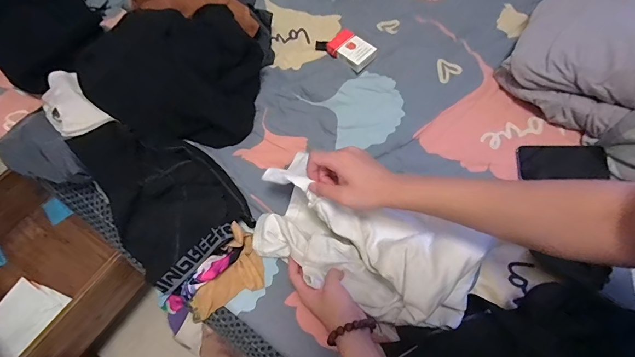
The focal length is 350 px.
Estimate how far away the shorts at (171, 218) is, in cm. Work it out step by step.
Edges: (67, 139), (174, 290)
Physical size across the line of sight ~ 33.4 cm
Size in pixels = sqrt((174 - 67)**2 + (290 - 139)**2) = 185 px
Depth = focal length * physical size / size in pixels = 350 * 33.4 / 185 = 63.2 cm
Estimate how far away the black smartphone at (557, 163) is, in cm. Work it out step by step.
Edges: (517, 163), (606, 161)
Physical size across the line of sight ~ 16.1 cm
Size in pixels = sqrt((606 - 517)**2 + (163 - 161)**2) = 89 px
Depth = focal length * physical size / size in pixels = 350 * 16.1 / 89 = 63.3 cm
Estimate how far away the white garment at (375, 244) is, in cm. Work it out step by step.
Edges: (262, 179), (477, 276)
Physical size across the line of sight ~ 35.4 cm
Size in pixels = sqrt((477 - 262)**2 + (276 - 179)**2) = 236 px
Depth = focal length * physical size / size in pixels = 350 * 35.4 / 236 = 52.5 cm
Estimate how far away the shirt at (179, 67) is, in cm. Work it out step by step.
Edges: (74, 67), (263, 66)
Physical size across the line of sight ~ 36.2 cm
Size in pixels = sqrt((263 - 74)**2 + (67 - 66)**2) = 189 px
Depth = focal length * physical size / size in pixels = 350 * 36.2 / 189 = 67.0 cm
